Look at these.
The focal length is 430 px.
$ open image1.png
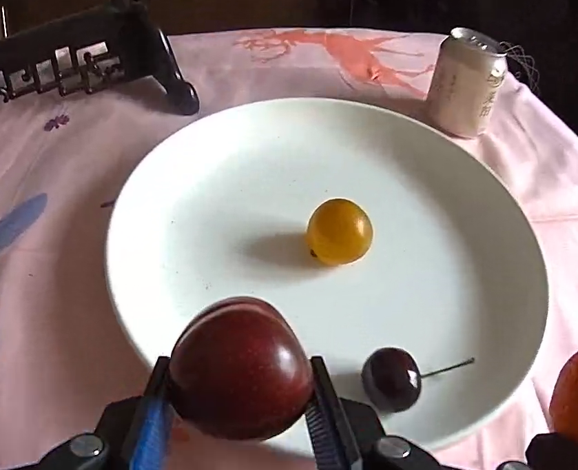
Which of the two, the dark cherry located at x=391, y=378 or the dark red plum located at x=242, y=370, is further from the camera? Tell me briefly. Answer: I think the dark cherry.
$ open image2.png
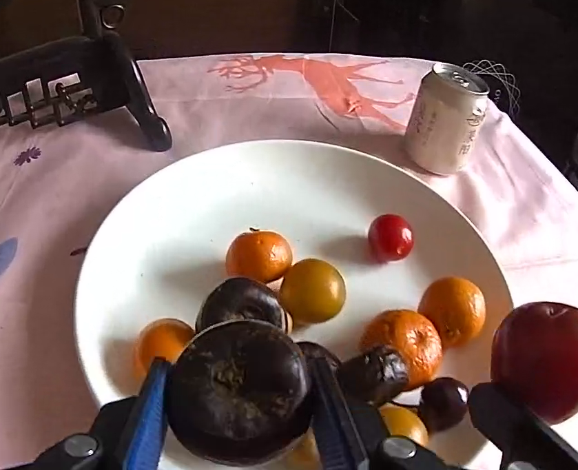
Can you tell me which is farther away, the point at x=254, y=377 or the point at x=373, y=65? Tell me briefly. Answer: The point at x=373, y=65 sits farther back.
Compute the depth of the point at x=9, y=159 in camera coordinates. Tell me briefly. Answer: That's 32.4cm.
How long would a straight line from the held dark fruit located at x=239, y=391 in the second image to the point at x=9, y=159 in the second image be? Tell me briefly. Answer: roughly 34.6cm
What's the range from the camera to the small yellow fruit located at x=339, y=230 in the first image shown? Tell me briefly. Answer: Close to 22.7cm.
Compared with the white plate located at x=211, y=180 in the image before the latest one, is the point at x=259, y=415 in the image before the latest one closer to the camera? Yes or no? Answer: yes
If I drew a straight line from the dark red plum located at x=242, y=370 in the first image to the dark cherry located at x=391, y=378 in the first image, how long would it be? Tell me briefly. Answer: I get 10.5cm.
